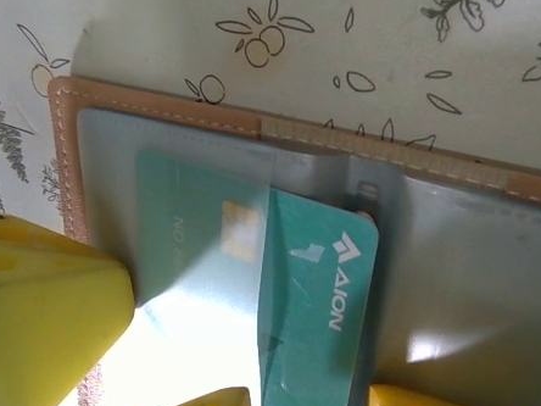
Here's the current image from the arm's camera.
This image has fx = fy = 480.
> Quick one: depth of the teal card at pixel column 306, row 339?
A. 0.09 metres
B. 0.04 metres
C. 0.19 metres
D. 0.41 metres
A
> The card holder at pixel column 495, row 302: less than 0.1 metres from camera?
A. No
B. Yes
B
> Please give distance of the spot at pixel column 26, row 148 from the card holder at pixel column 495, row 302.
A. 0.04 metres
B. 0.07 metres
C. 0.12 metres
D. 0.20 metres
C
